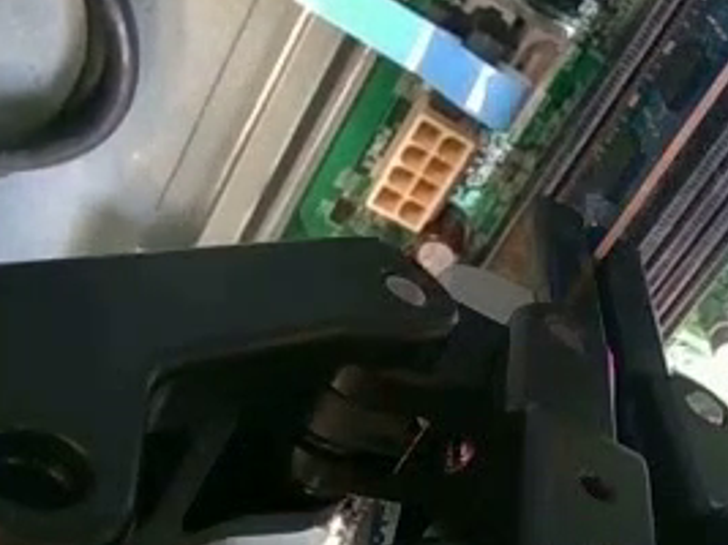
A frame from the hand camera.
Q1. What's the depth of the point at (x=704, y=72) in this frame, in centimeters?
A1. Approx. 16 centimeters.

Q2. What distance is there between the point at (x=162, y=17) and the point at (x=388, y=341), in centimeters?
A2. Approx. 10 centimeters.

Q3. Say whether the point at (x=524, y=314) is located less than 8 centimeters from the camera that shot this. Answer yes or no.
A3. No.

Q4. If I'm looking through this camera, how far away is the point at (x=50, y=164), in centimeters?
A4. Approx. 20 centimeters.

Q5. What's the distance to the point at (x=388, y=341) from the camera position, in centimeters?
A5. Approx. 11 centimeters.

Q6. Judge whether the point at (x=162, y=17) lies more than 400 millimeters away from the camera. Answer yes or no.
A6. No.

